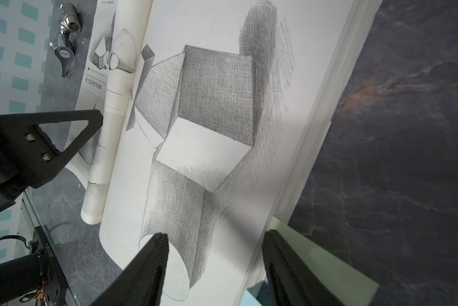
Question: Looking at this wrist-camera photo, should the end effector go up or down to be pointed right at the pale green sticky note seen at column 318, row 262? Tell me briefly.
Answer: Camera frame says down.

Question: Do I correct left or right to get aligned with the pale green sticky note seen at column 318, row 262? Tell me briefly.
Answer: I'm going with right.

